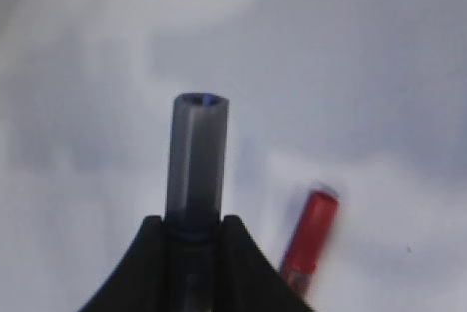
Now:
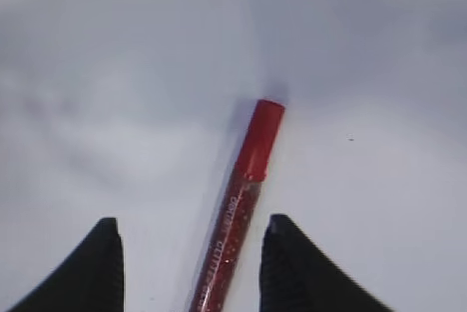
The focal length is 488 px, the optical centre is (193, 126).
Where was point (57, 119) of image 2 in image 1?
[144, 176]
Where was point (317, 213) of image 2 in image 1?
out of view
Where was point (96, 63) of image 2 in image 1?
hidden
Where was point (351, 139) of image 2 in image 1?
[408, 246]
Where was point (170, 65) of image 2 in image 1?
[240, 145]
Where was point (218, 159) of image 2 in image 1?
[274, 239]
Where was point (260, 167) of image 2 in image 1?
[308, 256]
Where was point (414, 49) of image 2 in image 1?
out of view
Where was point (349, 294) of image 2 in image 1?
on the gripper
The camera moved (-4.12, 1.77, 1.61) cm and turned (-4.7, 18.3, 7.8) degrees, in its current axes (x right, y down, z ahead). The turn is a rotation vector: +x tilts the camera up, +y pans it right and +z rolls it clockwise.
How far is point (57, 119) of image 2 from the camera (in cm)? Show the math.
In image 1: (144, 176)
Lens distortion: small
Corrected for the turn = (144, 176) rotated by (4.7, -18.3, -7.8) degrees = (-18, 156)
Parallax in x = -18 - 57 = -75 px
Pixels from centre = -18 - 193 = -211 px
Depth = (focal length × move right - pixels from centre × move ahead) / parallax = (488 × (-4.12) - (-211) × 1.61) / (-75) = (-2010.56 - (-339.71)) / (-75) = -1670.85 / (-75) = 22.3 cm
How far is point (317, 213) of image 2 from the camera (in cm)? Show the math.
In image 1: out of view, so can't triangulate
Depth by eye ≈ 21.0 cm
